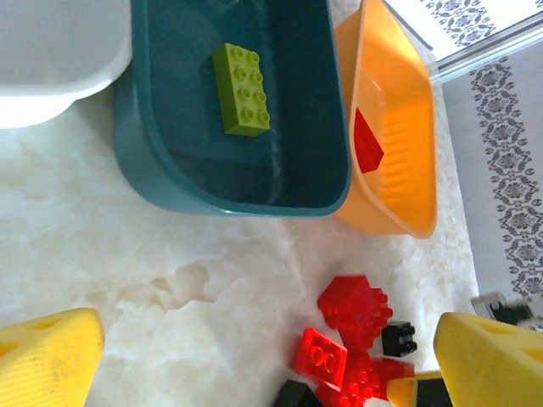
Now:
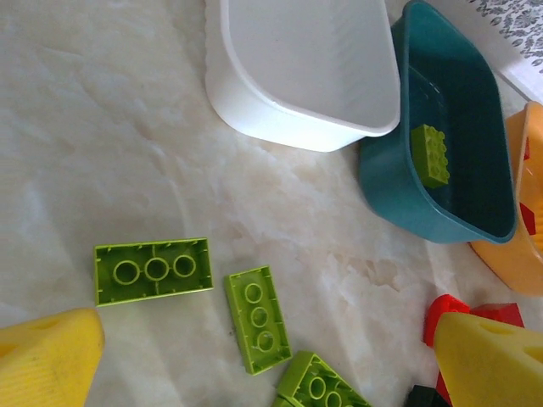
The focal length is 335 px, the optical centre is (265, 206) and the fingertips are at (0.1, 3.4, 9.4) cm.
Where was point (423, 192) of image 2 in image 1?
[183, 182]
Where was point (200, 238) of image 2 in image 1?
out of view
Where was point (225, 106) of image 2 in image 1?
out of view
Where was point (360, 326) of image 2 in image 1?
[151, 383]
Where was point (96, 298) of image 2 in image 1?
out of view
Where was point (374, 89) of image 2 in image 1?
out of view
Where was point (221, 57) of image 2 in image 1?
out of view
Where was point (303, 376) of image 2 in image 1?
out of view
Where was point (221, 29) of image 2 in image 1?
out of view
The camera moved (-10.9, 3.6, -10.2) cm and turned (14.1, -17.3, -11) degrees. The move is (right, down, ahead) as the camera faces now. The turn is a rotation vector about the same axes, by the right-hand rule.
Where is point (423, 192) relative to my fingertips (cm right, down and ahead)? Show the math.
Match in image 1: (183, 182)
Lens distortion: small
Without the rotation = (183, 182) rotated by (-14.1, 17.3, 11) degrees = (283, 259)
Parallax in x = 283 - 423 = -140 px
Pixels from centre = 283 - 265 = 18 px
Depth = (focal length * move right - pixels from centre * move ahead) / parallax = (335 * (-10.9) - 18 * (-10.2)) / (-140) = (-3651.5 - (-183.6)) / (-140) = -3467.9 / (-140) = 24.8 cm
Right of the camera = (x - centre x) * depth / focal length = (423 - 265) * 24.8 / 335 = 11.7 cm
Down from the camera = (y - centre y) * depth / focal length = (192 - 206) * 24.8 / 335 = -1.0 cm
Offset = (right, down, depth) - fingertips = (11.7, -1.0, 24.8) - (0.1, 3.4, 9.4) = (11.6, -4.4, 15.4) cm
Between the fingers? no
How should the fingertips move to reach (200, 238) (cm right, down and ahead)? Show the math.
Match in image 1: out of view, so can't triangulate
Depth ≈ 20.2 cm
Right of the camera = (x - centre x) * depth / focal length = (200 - 265) * 20.2 / 335 = -3.9 cm
Down from the camera = (y - centre y) * depth / focal length = (238 - 206) * 20.2 / 335 = 1.9 cm
Offset = (right, down, depth) - fingertips = (-3.9, 1.9, 20.2) - (0.1, 3.4, 9.4) = (-4.0, -1.5, 10.8) cm
Between the fingers? no
